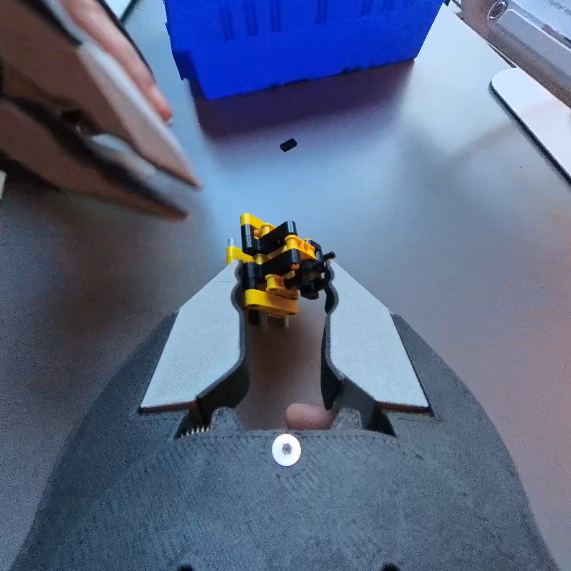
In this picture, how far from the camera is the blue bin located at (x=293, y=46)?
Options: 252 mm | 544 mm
252 mm
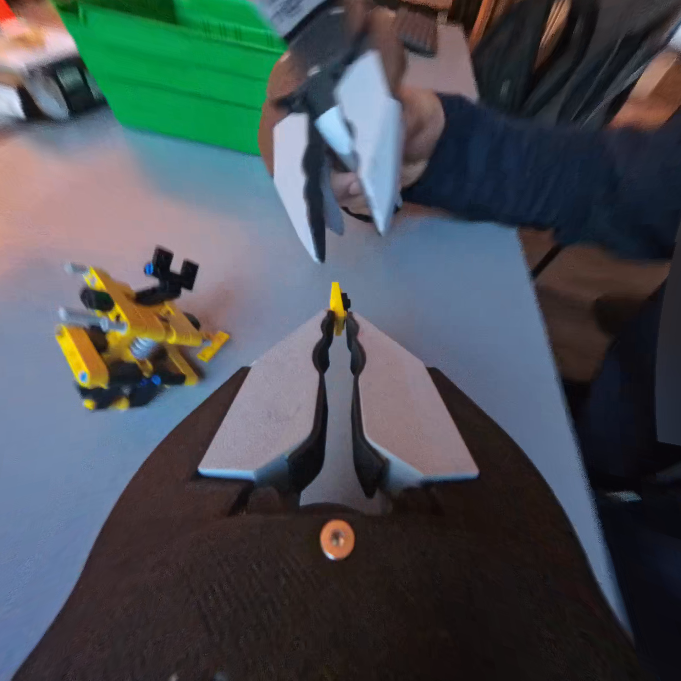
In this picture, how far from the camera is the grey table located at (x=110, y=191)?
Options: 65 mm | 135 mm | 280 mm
280 mm
